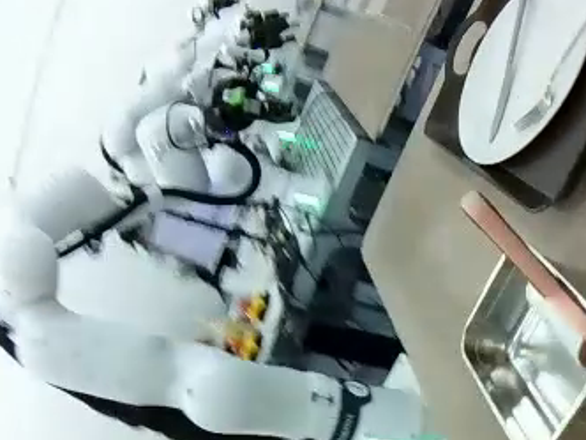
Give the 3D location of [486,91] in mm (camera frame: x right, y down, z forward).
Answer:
(241, -169, 783)

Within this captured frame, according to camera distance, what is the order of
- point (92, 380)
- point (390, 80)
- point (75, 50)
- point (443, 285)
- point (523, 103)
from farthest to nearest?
point (75, 50) → point (390, 80) → point (92, 380) → point (443, 285) → point (523, 103)

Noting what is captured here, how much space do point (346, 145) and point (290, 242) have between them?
1.330 ft

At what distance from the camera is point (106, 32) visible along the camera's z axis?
13.477 feet

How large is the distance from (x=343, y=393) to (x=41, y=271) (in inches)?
19.23

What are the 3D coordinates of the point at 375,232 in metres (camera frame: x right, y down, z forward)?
(0.136, 0.020, 1.060)

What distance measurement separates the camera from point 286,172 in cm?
213.5

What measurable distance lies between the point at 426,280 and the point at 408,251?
8.6 centimetres

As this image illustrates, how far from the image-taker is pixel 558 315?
18.46 inches

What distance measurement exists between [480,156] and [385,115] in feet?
3.729

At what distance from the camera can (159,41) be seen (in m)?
4.177

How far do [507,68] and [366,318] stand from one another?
1.663m

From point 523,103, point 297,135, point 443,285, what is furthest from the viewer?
point 297,135

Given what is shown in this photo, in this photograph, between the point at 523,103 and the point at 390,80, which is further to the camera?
the point at 390,80

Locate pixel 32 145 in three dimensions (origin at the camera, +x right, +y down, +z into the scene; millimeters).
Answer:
(-1873, -561, 4350)

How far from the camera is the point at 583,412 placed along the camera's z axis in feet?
1.320

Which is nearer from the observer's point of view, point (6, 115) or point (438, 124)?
point (438, 124)

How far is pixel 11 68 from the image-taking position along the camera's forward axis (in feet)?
13.460

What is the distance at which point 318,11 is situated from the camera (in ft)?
12.998

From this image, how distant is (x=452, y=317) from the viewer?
2.375 ft

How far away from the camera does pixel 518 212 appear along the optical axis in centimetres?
65.9

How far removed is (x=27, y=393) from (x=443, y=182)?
10.589 ft

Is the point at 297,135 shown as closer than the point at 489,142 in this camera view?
No
